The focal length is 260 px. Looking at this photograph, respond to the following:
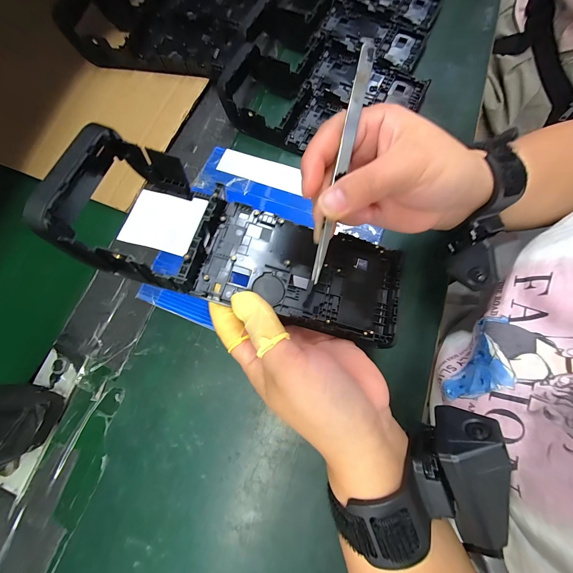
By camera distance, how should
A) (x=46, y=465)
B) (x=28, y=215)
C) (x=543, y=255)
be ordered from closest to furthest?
(x=28, y=215) → (x=543, y=255) → (x=46, y=465)

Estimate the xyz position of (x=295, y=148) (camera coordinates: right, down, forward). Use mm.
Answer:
(10, -156, 298)

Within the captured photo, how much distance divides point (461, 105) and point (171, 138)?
13.54 inches

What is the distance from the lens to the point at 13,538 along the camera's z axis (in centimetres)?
21.6

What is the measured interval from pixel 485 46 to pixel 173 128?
0.412 metres

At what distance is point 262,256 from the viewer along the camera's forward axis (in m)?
0.186

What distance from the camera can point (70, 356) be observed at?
0.253 m

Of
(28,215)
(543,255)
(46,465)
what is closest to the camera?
(28,215)

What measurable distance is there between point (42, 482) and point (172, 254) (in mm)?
226

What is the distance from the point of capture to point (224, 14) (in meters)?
0.357

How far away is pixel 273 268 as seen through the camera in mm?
184

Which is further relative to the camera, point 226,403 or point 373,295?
point 226,403

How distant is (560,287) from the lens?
0.165 m

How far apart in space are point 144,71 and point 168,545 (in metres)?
0.506

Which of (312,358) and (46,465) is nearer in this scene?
(312,358)

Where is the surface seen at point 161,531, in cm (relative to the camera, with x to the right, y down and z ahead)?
(-10.2, 19.9, 21.4)

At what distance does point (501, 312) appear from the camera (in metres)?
0.188

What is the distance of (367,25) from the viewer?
348 mm

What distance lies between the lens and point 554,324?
0.162m

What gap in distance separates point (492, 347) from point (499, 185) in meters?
0.106

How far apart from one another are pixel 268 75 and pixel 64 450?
43.8 cm

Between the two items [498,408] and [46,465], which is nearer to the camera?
[498,408]

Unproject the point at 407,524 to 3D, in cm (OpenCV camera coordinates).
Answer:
(5.8, 11.4, 12.6)
